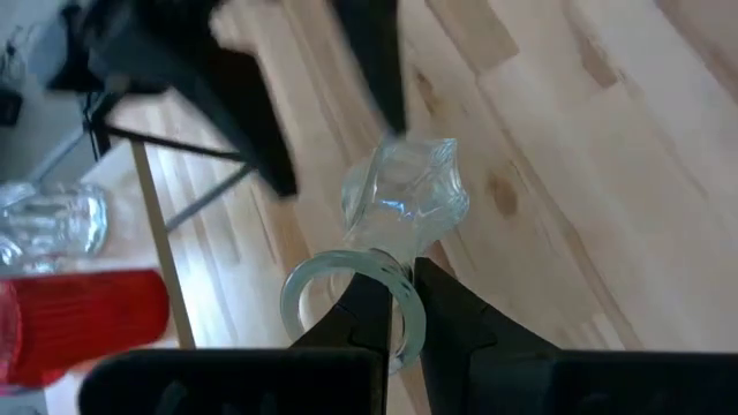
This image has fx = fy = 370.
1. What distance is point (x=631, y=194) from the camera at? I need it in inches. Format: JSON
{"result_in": 10.5}
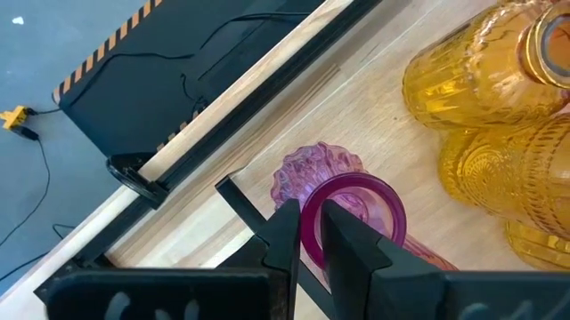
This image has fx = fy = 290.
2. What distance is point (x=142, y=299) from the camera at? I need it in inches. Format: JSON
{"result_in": 1.4}
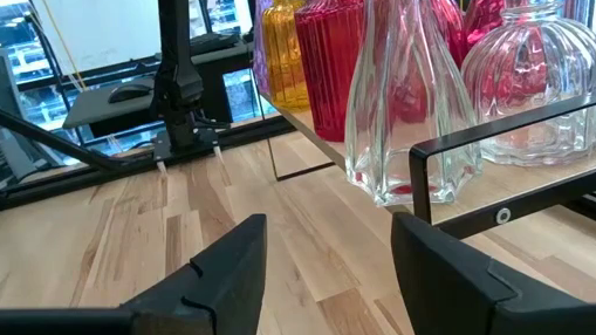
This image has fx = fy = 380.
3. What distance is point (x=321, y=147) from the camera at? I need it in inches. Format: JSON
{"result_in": 11.1}
